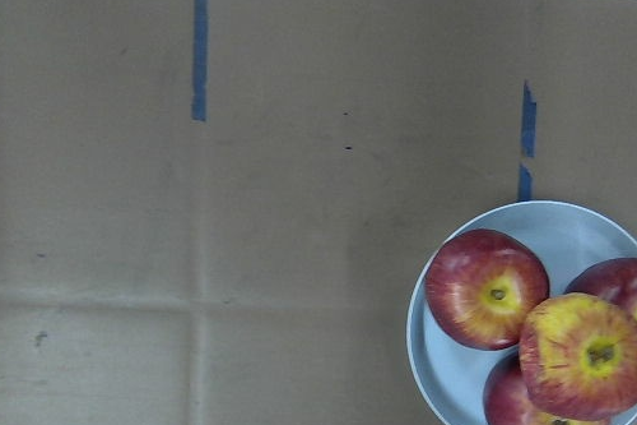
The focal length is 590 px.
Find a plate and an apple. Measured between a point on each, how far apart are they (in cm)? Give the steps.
Plate: at (568, 235), depth ≈ 42.5 cm
Apple: at (487, 280), depth ≈ 36.5 cm
Gap across the image ≈ 8.2 cm
Depth gap = 42.5 - 36.5 = 6.0 cm
Total distance = sqrt(gap across the image^2 + depth gap^2) = sqrt(8.2^2 + 6.0^2) = 10.2 cm
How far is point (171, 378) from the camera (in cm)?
44.7
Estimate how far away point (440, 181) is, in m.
0.430
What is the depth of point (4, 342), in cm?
44.6
